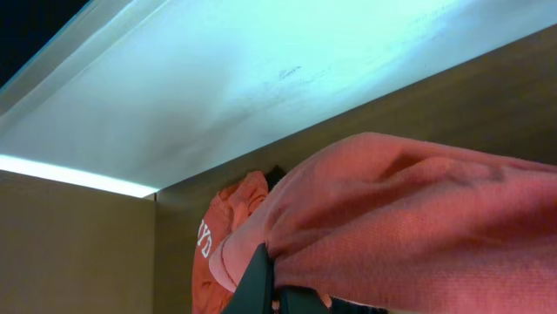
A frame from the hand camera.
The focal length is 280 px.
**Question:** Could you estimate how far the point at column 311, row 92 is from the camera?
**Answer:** 48.7 cm.

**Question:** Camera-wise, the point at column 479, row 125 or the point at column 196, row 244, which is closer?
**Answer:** The point at column 479, row 125.

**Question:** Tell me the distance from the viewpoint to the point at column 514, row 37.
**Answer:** 43.3 cm.

